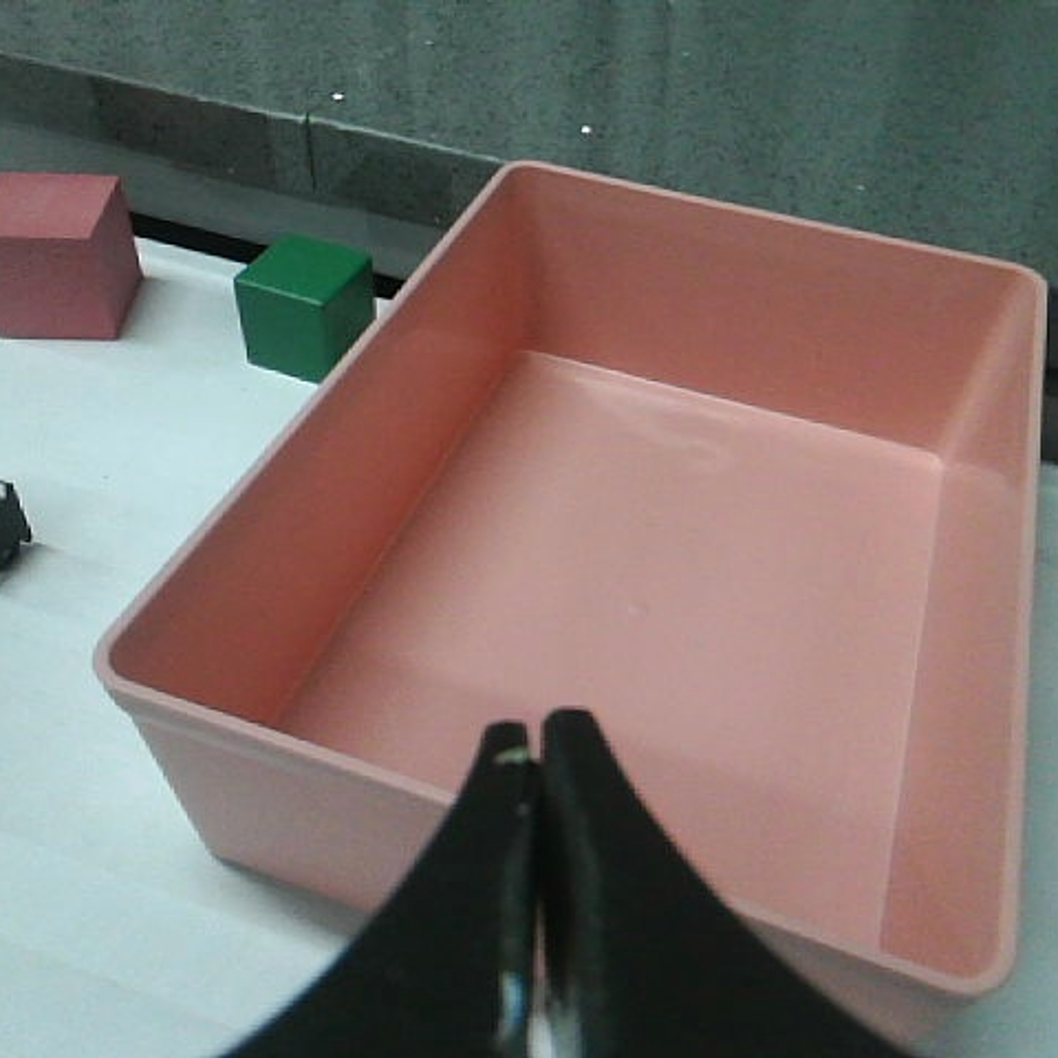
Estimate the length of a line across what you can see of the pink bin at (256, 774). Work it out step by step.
Physical size ~ 23.7 cm
Edge pixels: (243, 480), (1027, 670)
Size in pixels = sqrt((1027 - 243)**2 + (670 - 480)**2) = 807 px
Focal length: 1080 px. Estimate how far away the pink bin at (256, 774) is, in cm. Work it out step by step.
Distance = focal length * physical size / size in pixels = 1080 * 23.7 / 807 = 31.7 cm
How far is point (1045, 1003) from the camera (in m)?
0.339
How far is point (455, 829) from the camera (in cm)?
8.8
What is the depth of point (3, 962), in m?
0.331
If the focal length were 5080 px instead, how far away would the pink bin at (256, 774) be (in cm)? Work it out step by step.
Distance = focal length * physical size / size in pixels = 5080 * 23.7 / 807 = 149.2 cm
